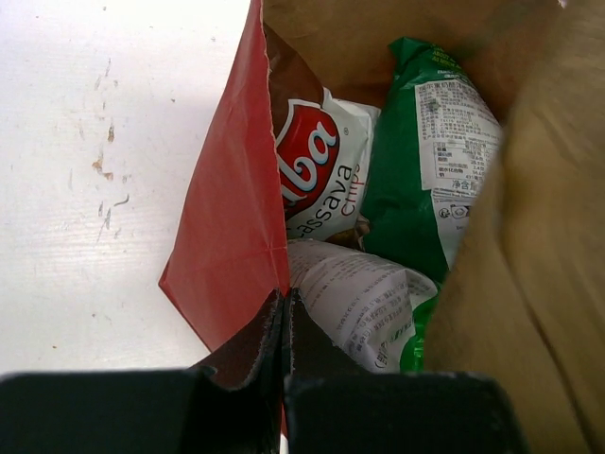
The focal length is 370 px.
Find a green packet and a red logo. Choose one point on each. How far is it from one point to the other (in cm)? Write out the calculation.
Green packet: at (438, 131), depth ≈ 24.2 cm
Red logo: at (307, 139), depth ≈ 23.6 cm
Offset across the image ≈ 8.6 cm
Depth offset = 24.2 − 23.6 = 0.6 cm
Straight-line distance = √(offset across the image² + depth offset²) = √(8.6² + 0.6²) = 8.6 cm
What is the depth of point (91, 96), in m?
0.352
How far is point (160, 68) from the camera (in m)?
0.371
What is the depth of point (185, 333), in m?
0.361
